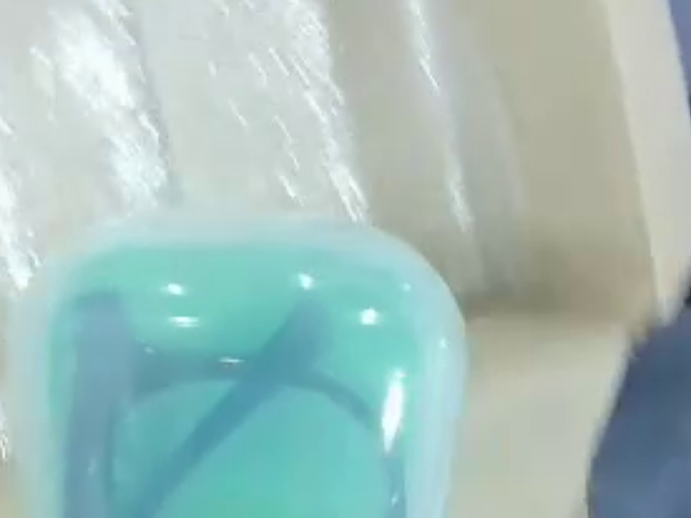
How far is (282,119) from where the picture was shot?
1.137 ft

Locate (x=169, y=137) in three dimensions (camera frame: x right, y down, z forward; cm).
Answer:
(-6.5, -4.7, 33.6)

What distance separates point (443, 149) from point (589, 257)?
3.03 inches

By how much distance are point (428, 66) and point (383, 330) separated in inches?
10.74

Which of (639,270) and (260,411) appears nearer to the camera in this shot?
(260,411)

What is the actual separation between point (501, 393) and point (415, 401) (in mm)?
186

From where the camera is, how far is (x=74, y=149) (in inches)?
12.77

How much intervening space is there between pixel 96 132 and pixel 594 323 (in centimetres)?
19.4

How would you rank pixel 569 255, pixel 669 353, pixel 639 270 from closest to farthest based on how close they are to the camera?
pixel 639 270 < pixel 569 255 < pixel 669 353

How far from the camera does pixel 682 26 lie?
150.9 cm

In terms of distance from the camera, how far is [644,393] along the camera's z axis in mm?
1498

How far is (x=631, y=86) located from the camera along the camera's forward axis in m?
0.312

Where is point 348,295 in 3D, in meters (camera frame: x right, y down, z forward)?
(0.000, 0.004, 0.108)

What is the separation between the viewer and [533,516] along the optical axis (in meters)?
0.351

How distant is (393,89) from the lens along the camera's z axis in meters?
0.364

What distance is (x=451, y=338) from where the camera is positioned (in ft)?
0.375

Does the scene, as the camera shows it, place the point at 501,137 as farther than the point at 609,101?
Yes

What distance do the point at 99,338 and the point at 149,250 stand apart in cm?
1.2

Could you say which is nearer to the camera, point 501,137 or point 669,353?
point 501,137

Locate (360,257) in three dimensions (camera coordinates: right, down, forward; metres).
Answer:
(0.002, 0.000, 0.111)

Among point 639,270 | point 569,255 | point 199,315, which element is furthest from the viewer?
point 569,255

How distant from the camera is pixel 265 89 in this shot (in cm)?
34.4
